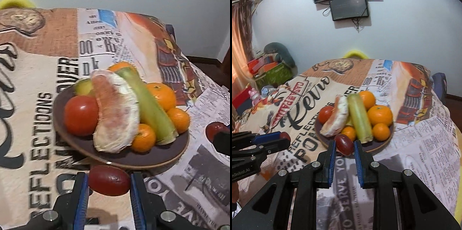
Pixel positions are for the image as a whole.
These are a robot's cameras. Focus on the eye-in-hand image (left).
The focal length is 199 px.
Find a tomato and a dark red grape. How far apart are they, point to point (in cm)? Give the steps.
Tomato: at (82, 115), depth ≈ 21.9 cm
Dark red grape: at (109, 179), depth ≈ 11.8 cm
Offset across the image ≈ 5.5 cm
Depth offset = 21.9 - 11.8 = 10.1 cm
Straight-line distance = √(offset across the image² + depth offset²) = √(5.5² + 10.1²) = 11.5 cm
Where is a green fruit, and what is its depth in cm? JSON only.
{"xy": [150, 107], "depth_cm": 23.9}
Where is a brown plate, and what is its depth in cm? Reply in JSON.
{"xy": [152, 158], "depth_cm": 22.7}
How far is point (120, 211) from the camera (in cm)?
19.2
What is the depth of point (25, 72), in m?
0.32
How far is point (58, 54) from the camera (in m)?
0.39
